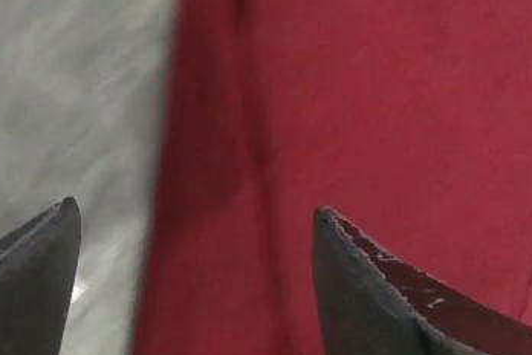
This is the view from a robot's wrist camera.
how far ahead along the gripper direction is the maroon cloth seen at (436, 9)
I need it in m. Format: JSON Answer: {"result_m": 0.082}
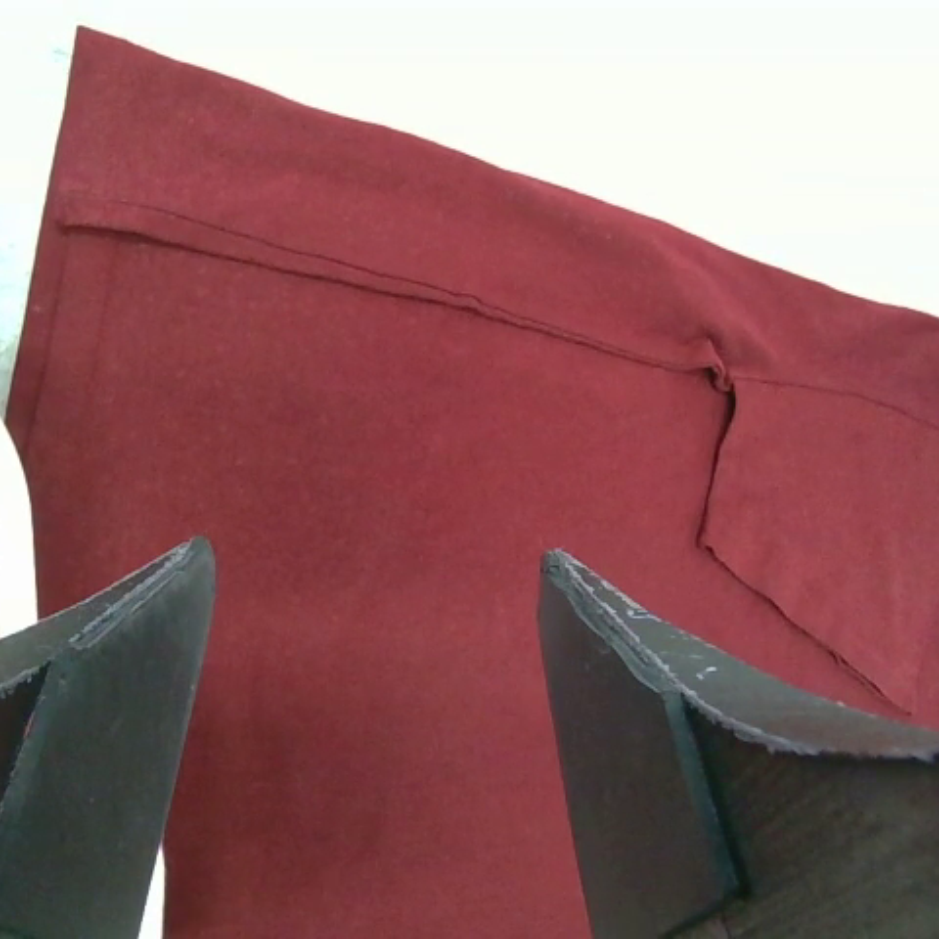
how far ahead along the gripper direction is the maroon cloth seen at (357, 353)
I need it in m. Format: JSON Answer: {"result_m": 0.189}
